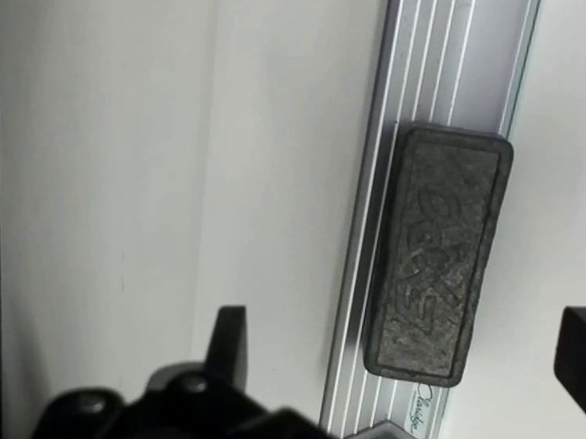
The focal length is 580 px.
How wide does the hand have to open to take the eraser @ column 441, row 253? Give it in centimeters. 5.3 cm
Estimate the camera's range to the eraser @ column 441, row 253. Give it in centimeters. 28.4 cm
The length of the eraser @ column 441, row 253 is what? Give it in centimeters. 12.8 cm
